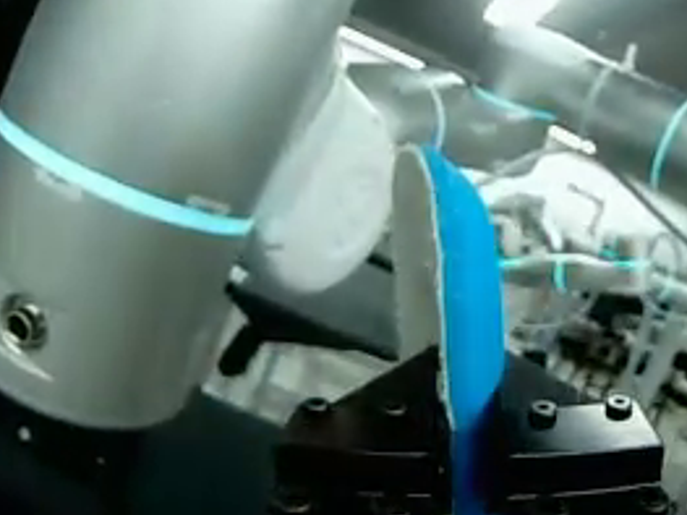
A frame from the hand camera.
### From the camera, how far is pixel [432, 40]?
Approximately 179.4 inches.

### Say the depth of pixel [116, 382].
Maybe 6.1 inches.

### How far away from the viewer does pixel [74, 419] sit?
That's 6.1 inches.

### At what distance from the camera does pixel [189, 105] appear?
Depth: 5.5 inches.

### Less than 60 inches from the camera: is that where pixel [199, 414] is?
Yes.

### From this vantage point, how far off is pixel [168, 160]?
Maybe 5.6 inches.

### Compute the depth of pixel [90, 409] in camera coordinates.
I'd estimate 6.1 inches.

